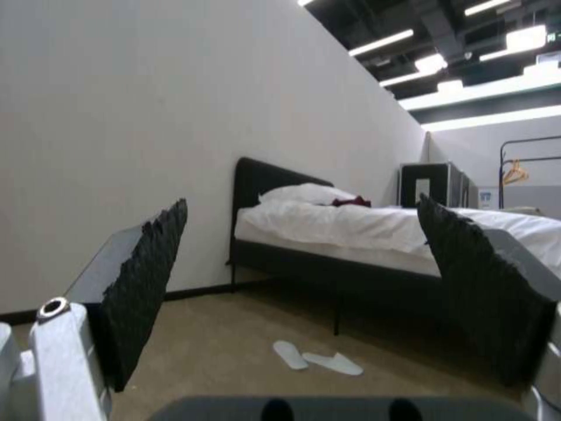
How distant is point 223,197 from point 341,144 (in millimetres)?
1651

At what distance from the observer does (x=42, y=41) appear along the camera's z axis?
52.72 inches

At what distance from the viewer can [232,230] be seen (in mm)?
2198

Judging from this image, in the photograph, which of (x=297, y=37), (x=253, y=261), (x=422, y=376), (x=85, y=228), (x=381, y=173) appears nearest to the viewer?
(x=422, y=376)

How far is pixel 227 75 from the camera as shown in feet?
6.92

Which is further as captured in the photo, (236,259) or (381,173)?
(381,173)

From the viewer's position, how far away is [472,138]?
480.2cm

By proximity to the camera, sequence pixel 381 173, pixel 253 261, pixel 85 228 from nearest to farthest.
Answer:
pixel 85 228, pixel 253 261, pixel 381 173

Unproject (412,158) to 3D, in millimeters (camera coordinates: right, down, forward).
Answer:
(2260, -679, 4917)

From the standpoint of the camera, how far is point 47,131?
4.472ft

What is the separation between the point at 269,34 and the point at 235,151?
83.3cm

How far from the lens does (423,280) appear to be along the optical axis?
4.103ft

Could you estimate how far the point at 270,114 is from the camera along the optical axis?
2.44 m

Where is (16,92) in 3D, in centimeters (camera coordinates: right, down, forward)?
(-119.0, -39.7, 128.0)

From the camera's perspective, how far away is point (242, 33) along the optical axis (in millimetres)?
2201

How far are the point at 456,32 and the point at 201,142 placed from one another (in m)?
5.43

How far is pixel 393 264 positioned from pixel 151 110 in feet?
4.95

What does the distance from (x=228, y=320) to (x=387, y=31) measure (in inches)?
218.90

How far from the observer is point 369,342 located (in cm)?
148.0

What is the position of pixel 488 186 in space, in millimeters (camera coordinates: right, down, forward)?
(3311, -284, 4528)

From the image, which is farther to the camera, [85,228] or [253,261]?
[253,261]

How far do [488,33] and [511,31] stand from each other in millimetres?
337

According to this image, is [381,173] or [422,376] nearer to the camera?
[422,376]
